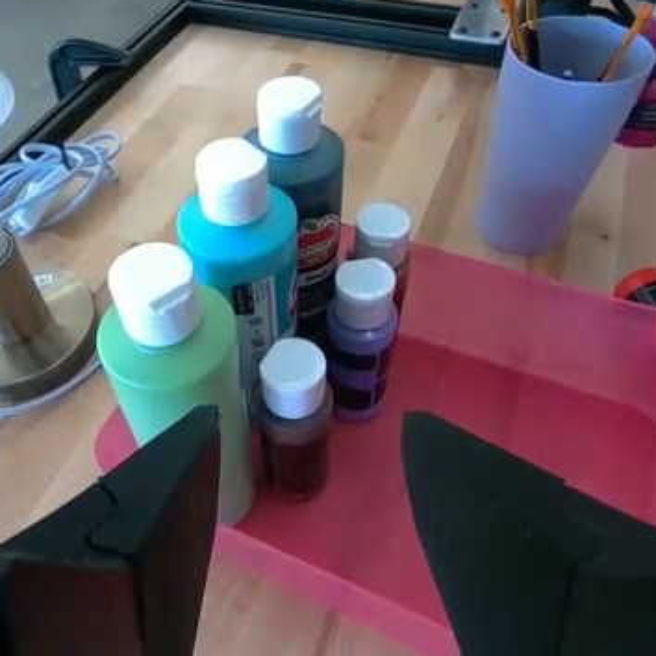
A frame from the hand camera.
> If the image centre were the origin and the x-axis pointed right, would the green bottle near (x=169, y=390)'s x value be negative or positive?
Negative.
> Does dragging the green bottle near (x=169, y=390) leftward take it away from the middle of the image?
Yes.
